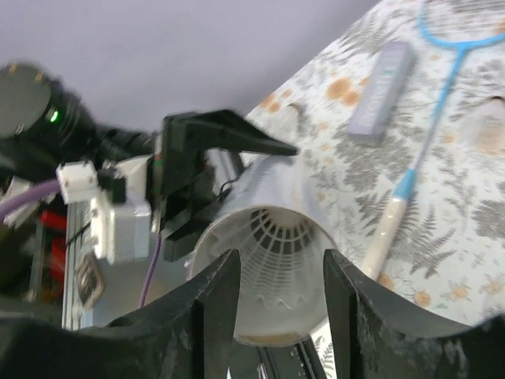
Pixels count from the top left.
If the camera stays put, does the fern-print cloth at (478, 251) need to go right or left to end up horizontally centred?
Left
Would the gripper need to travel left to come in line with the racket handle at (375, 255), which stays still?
No
